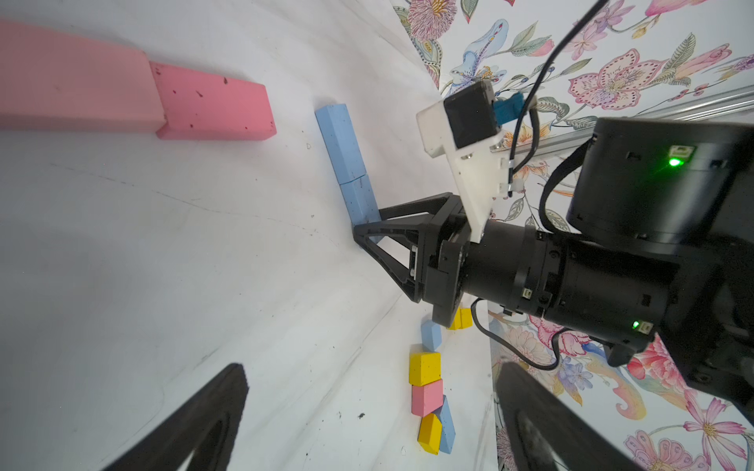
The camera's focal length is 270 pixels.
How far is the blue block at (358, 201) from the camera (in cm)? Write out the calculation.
True size: about 2.8 cm
Endpoints: (346, 205), (374, 197)
Size in the image = sqrt((374 - 346)^2 + (205 - 197)^2) = 29 px
Depth = focal length * true size / size in the image = 270 * 2.8 / 29 = 26.1 cm
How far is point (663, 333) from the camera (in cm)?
14.8
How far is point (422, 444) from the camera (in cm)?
30.2
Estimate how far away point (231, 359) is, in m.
0.144
